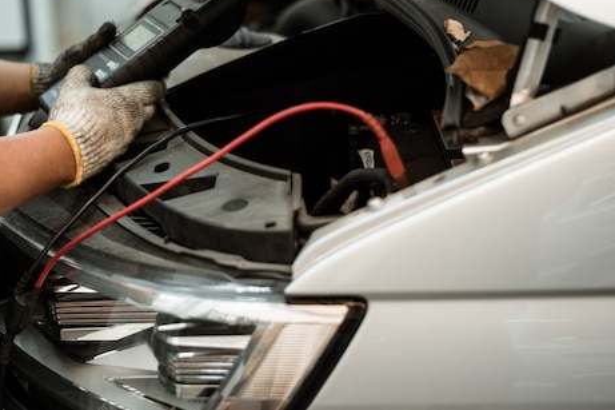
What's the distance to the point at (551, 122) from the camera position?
1.38 meters
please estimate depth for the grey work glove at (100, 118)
1.56 meters
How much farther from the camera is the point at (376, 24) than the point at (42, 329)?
0.25 meters
